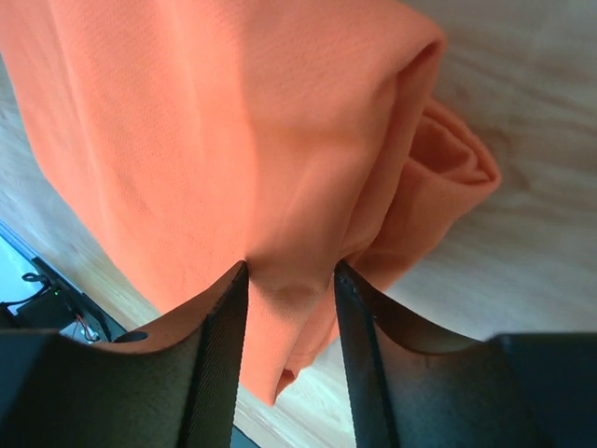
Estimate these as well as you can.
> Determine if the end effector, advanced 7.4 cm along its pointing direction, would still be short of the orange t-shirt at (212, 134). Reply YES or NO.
NO
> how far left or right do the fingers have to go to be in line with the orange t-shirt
left by 3.0 cm
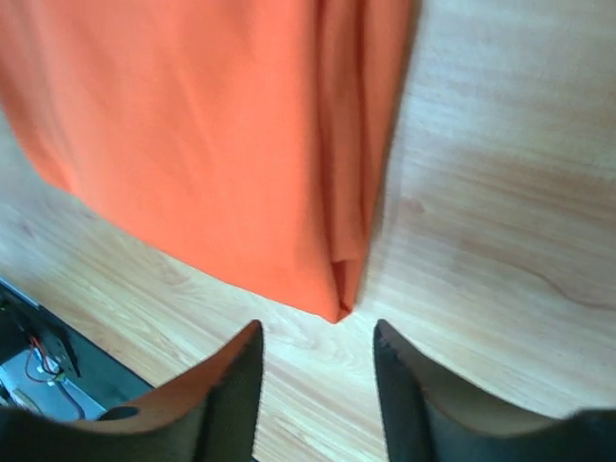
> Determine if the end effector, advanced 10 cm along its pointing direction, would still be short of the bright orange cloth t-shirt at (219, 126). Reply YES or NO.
NO
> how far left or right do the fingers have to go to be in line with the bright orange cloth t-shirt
left by 3.4 cm
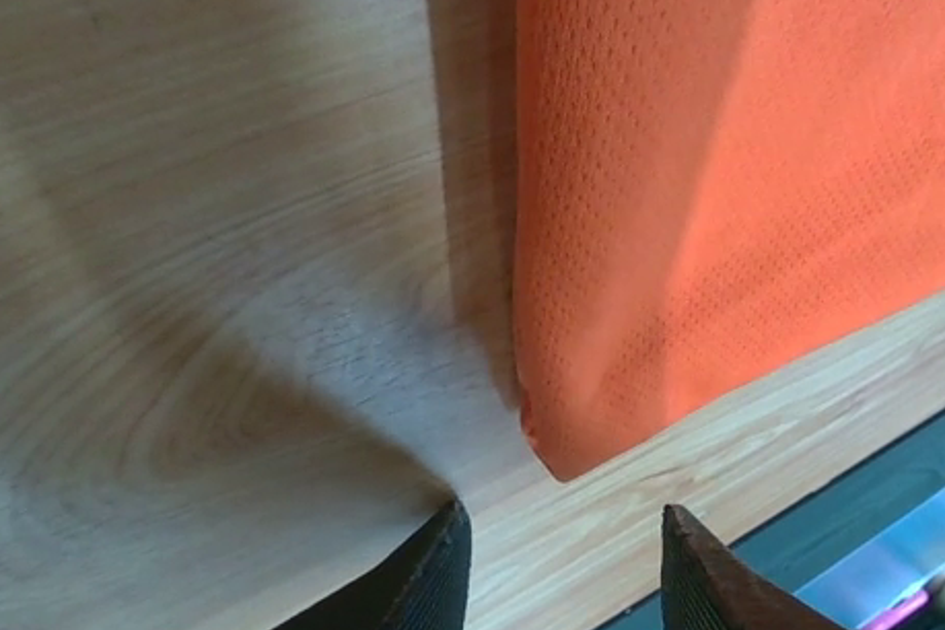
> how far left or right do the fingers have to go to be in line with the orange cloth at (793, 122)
right by 3.0 cm
